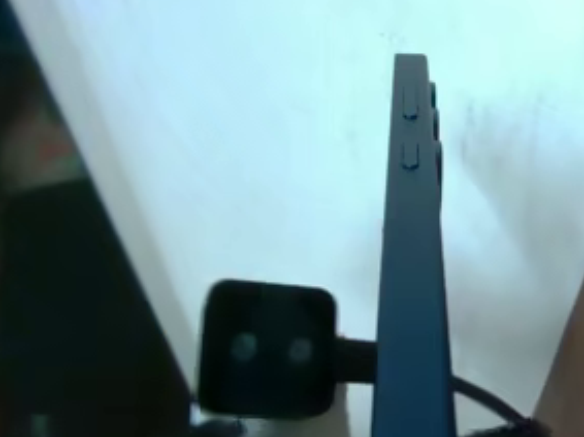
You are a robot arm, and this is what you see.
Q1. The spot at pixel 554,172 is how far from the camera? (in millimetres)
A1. 501

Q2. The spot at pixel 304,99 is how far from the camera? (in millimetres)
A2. 417

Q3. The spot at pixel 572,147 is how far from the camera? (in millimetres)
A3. 486

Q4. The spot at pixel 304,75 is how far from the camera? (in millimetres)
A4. 404

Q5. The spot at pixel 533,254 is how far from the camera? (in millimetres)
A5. 574

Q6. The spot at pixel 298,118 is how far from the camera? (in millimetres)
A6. 425

